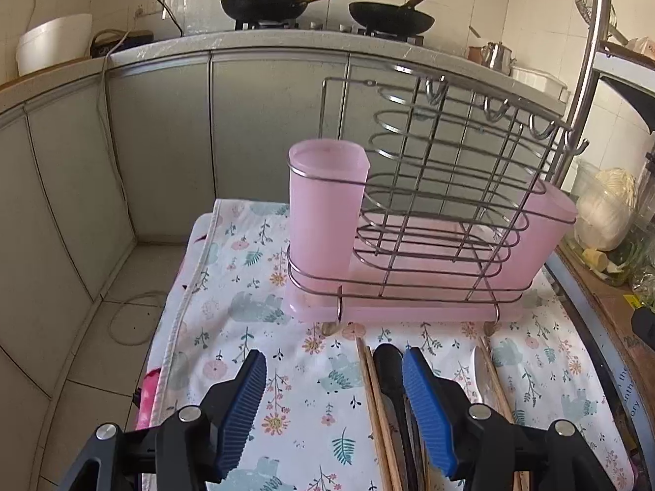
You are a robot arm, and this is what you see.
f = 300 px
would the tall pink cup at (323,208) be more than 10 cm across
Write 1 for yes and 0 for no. 0
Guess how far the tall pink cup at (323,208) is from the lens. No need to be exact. ~22 cm
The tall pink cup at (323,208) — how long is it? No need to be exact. ~12 cm
